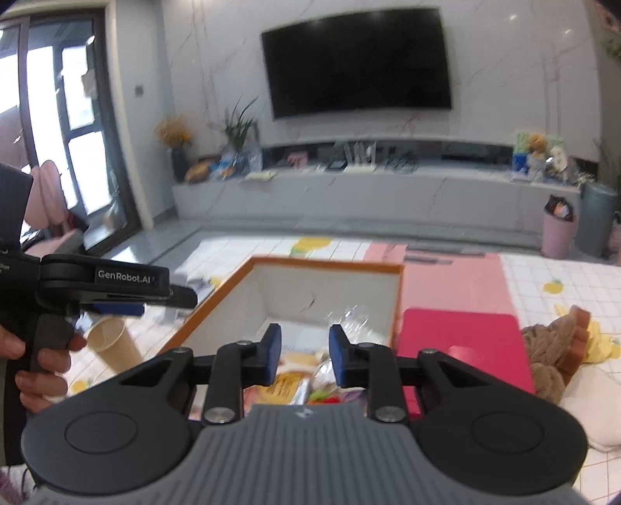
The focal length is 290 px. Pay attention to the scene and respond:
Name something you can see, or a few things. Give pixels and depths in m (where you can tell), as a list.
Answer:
- brown plush toy [551, 349]
- orange-rimmed box [392, 268]: 0.343 m
- red lid [462, 342]: 0.219 m

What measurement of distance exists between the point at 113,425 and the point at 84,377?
1.591 feet

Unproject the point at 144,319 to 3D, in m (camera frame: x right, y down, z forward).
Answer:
(-0.311, 0.112, 0.490)

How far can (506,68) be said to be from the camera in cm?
115.4

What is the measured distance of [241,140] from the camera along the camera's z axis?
6.515ft

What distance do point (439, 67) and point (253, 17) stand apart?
4.449ft

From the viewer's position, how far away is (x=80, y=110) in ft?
7.32

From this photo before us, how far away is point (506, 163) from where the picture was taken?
148.3 cm

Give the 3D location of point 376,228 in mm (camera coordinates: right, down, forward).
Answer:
(413, -195, 1680)

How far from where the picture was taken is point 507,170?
1477mm

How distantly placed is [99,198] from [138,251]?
1.59 metres

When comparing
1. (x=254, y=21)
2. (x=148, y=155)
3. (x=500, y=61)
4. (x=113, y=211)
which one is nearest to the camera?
(x=500, y=61)

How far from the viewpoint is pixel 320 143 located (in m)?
1.92

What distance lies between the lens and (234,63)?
70.35 inches

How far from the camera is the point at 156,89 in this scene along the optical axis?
2038mm

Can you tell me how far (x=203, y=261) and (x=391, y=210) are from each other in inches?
51.84

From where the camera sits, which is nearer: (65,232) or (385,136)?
(65,232)

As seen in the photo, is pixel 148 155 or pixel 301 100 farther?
pixel 148 155
